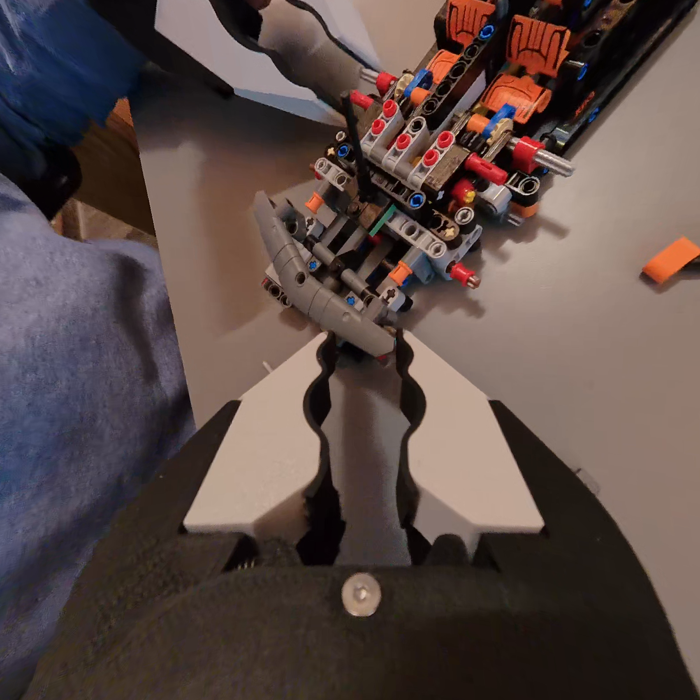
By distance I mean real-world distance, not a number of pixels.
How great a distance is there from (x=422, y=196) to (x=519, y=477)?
4.48 inches

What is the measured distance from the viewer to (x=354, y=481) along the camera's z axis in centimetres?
16.2

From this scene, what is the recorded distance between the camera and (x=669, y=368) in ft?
0.366

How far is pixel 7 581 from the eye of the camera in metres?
0.157

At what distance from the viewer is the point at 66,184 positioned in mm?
381

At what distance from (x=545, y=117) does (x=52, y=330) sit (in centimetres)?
26.5

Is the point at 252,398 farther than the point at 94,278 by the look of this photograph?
No

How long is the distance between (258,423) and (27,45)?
36.0 centimetres

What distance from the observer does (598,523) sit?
2.33 inches

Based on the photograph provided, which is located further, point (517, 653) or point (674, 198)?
point (674, 198)

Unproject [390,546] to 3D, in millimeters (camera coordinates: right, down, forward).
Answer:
(19, 92, 148)

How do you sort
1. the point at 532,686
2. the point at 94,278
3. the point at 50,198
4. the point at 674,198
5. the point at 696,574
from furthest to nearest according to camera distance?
the point at 50,198 > the point at 94,278 > the point at 674,198 > the point at 696,574 > the point at 532,686

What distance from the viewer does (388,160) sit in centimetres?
14.4

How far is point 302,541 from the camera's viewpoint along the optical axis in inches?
6.61

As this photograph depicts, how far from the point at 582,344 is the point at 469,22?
14.0 centimetres

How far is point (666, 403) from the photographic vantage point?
4.33 inches

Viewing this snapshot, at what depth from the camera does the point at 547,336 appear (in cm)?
13.2

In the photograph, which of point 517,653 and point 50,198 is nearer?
point 517,653

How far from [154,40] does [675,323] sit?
0.263 meters

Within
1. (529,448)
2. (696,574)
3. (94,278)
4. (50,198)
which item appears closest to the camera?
(529,448)

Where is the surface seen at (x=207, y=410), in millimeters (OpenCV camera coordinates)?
(-93, 41, 220)

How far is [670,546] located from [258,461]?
0.138 metres

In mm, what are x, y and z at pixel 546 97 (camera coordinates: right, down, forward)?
(77, -97, 130)
